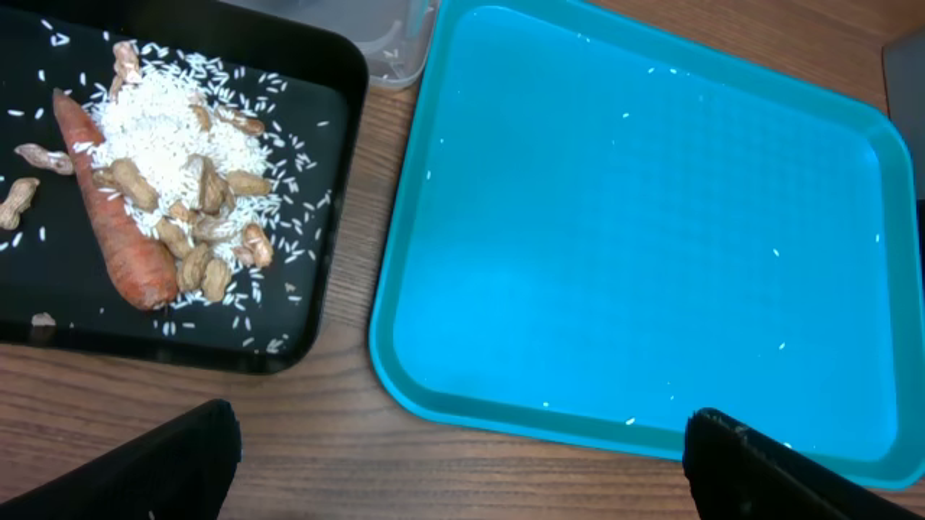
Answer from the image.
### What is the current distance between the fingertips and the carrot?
227 mm

